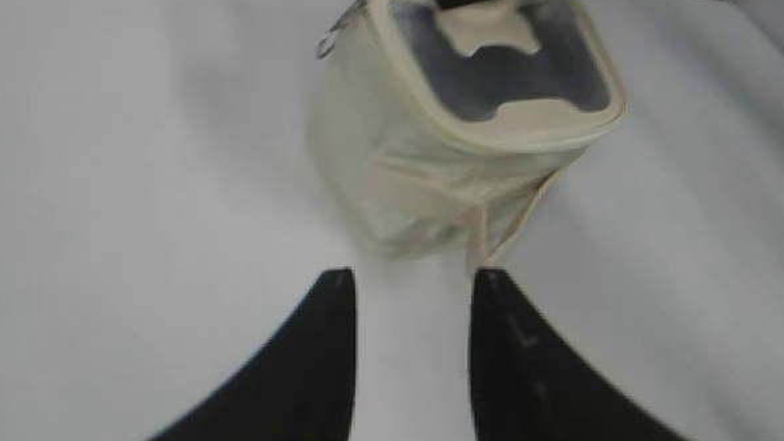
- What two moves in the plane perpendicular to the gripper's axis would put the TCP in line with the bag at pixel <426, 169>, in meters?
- 0.012m to the right, 0.088m down.
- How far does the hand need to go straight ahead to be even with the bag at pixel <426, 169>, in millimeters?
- About 267mm.
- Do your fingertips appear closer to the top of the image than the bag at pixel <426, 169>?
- No.
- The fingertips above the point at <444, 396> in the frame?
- Yes.
